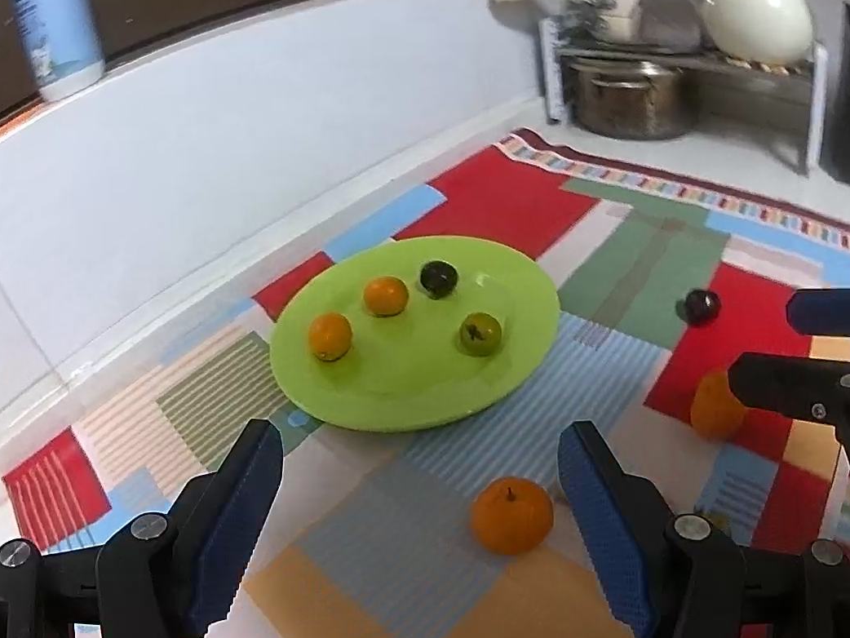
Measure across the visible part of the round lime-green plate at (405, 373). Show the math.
Real size ≈ 21.3 cm
Edge pixels: (270, 353), (558, 314)
Apparent size = √((558 - 270)² + (353 - 314)²) = 291 px
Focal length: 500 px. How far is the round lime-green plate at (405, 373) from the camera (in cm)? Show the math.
Distance from the camera = focal length · real size / apparent size = 500 · 21.3 / 291 = 36.6 cm
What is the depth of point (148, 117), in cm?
33.5
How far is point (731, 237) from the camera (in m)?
0.408
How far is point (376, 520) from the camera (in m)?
0.260
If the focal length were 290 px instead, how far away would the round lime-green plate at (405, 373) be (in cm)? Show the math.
Distance from the camera = focal length · real size / apparent size = 290 · 21.3 / 291 = 21.2 cm
